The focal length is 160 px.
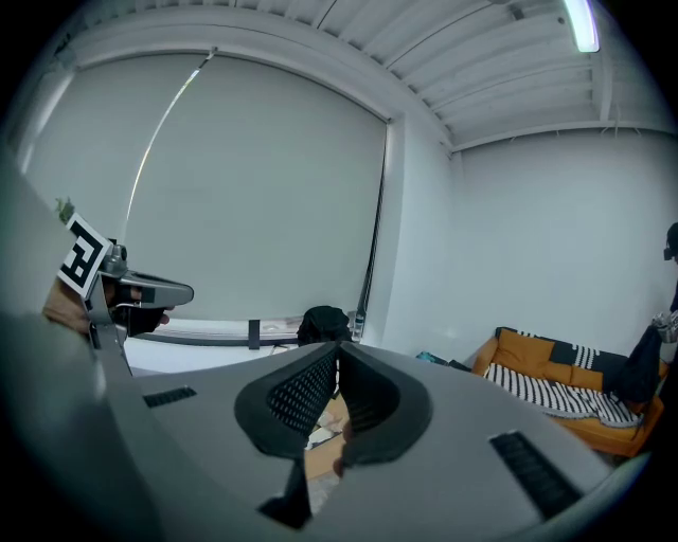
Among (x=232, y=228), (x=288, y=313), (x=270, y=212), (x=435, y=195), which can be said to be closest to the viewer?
(x=232, y=228)

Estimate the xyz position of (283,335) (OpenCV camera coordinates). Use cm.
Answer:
(-42.4, 49.2, 111.9)

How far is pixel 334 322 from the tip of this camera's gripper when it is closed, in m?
1.01

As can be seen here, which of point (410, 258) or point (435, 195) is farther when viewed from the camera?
point (435, 195)

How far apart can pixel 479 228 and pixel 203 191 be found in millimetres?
2367

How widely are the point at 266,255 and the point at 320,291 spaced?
0.45 metres

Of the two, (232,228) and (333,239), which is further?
(333,239)

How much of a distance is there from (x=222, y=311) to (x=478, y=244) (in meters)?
2.31

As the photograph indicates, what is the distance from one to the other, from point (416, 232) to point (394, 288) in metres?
0.52

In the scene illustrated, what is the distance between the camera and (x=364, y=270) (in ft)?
4.42

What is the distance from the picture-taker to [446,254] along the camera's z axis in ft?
5.21

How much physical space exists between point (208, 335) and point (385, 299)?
4.291 feet

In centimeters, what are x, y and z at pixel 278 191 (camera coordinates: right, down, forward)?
(-37.8, -48.1, 89.0)

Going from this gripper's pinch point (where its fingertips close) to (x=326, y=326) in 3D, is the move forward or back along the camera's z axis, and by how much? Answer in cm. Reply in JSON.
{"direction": "forward", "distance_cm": 91.3}

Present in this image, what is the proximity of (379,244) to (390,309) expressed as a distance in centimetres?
54.5

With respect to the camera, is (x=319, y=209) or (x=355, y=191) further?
(x=355, y=191)

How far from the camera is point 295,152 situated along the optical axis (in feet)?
2.94

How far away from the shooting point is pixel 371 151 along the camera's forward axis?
1208 millimetres

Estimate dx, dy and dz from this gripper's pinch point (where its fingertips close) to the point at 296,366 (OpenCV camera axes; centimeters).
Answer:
(-1.6, -0.3, -3.2)

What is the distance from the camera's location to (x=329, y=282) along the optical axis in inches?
46.47

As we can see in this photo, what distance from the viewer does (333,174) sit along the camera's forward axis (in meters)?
1.06

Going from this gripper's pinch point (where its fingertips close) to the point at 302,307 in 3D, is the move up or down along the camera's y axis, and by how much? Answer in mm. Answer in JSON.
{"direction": "down", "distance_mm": 213}

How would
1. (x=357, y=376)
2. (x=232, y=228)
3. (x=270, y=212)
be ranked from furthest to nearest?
(x=270, y=212)
(x=232, y=228)
(x=357, y=376)

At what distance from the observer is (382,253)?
128.3 cm

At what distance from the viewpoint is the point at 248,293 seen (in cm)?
88.3

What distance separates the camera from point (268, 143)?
79.7 cm

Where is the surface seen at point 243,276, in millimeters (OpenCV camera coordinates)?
(-565, 43, 856)
